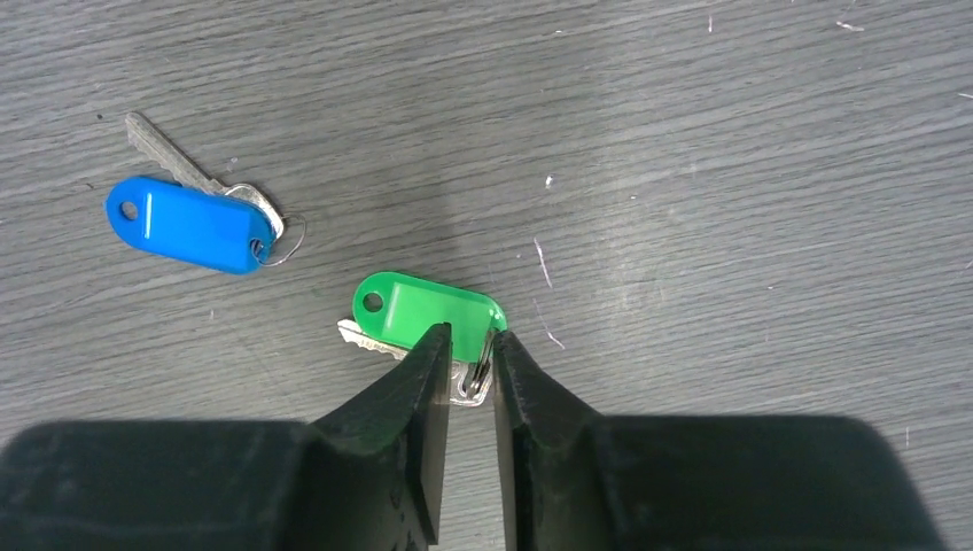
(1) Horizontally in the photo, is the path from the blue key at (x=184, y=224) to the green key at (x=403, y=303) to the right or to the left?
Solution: Right
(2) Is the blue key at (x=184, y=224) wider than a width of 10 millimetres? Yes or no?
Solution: Yes
